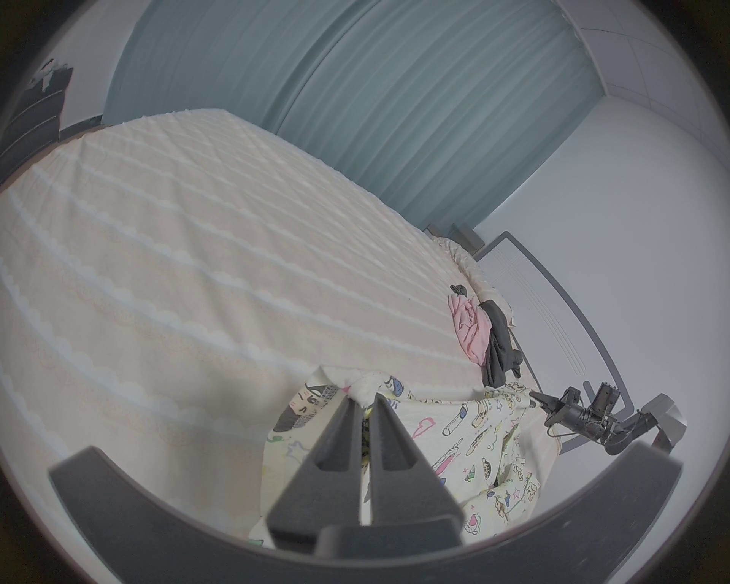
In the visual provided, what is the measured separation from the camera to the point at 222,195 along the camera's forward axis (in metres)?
0.29

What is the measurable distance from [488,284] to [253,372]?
1.18 metres

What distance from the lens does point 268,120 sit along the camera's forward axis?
882 mm

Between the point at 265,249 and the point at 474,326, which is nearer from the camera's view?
the point at 265,249

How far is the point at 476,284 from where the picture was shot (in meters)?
1.02

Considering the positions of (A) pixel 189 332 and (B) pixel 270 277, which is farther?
(B) pixel 270 277

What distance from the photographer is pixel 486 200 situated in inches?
58.45

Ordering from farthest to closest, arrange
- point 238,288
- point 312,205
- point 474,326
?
point 474,326 > point 312,205 > point 238,288

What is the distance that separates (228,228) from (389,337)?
0.32m

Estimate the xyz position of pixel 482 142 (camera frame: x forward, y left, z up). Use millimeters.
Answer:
(1080, -851, 1086)

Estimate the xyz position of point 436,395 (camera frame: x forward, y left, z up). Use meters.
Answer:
(0.314, -0.127, -0.185)

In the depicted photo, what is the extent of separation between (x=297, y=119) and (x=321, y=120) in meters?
0.15

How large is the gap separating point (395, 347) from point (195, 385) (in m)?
0.29

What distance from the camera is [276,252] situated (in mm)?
291

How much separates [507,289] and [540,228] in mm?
568

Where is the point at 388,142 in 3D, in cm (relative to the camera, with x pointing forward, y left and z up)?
(107.1, -15.3, 95.5)

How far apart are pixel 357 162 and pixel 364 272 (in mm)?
1073

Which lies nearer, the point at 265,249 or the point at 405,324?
the point at 265,249

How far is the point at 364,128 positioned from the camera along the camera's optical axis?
39.34 inches

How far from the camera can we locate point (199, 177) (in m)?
0.27

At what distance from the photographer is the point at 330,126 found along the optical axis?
3.178 feet

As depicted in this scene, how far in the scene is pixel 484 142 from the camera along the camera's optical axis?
3.540ft

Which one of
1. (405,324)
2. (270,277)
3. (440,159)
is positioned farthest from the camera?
(440,159)
